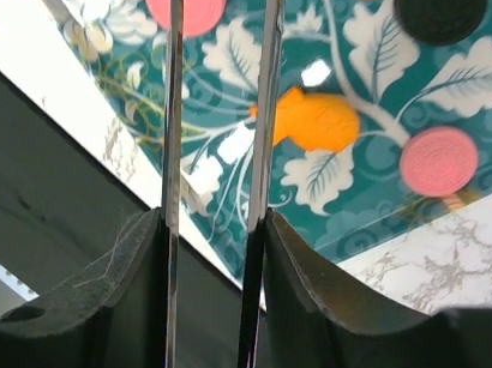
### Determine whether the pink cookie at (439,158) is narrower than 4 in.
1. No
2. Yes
2. Yes

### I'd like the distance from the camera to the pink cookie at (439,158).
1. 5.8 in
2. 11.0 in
2. 11.0 in

